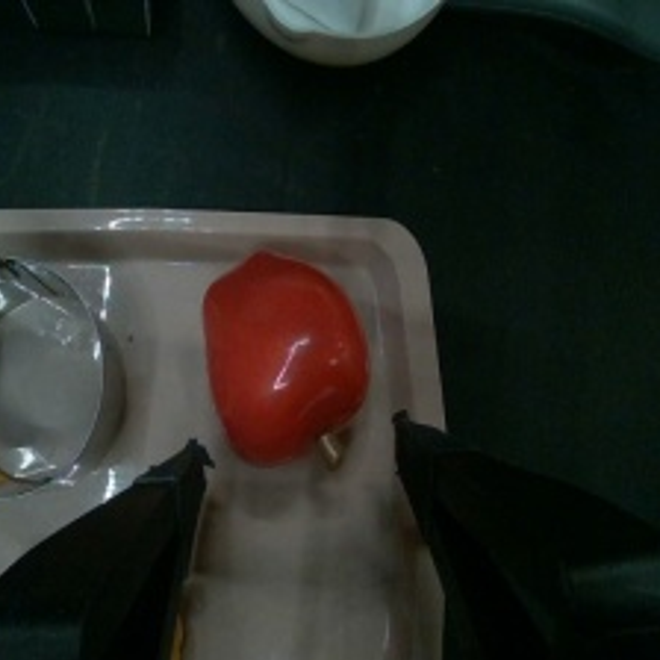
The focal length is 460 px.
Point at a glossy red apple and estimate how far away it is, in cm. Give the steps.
Position in the image: (287, 357)
Edges: (213, 387), (355, 316)
Size in pixels = √((355 − 213)² + (387 − 316)²) = 159 px
Real size ≈ 4.7 cm
Depth = focal length × real size / size in pixels = 460 × 4.7 / 159 = 13.6 cm
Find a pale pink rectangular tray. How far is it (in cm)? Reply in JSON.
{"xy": [402, 634], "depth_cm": 18.1}
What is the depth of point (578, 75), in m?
0.215
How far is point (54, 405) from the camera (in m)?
0.168
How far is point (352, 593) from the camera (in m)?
0.186
